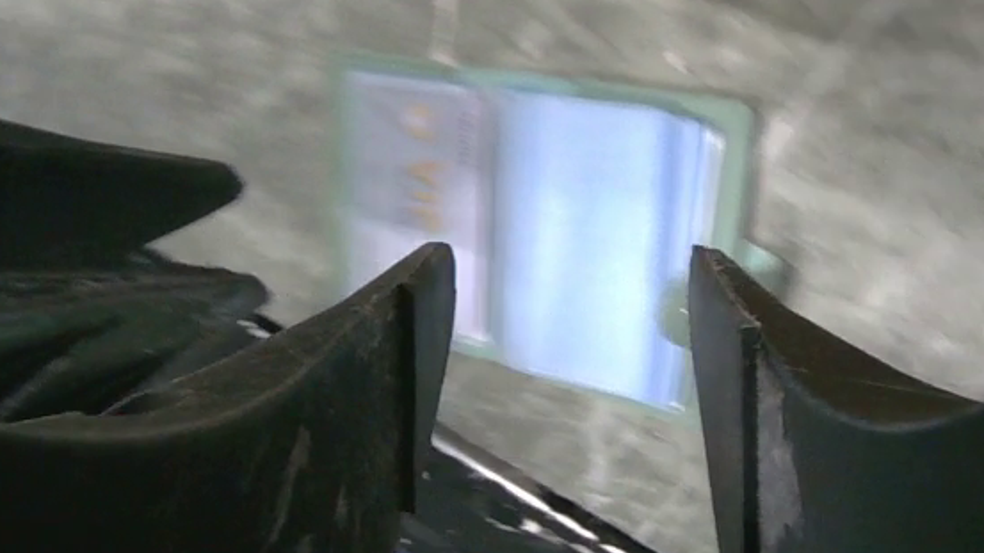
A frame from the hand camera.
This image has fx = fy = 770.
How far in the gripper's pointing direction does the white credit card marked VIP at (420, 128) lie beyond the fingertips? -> 10.0 cm
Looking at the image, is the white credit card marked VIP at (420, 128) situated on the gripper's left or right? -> Left
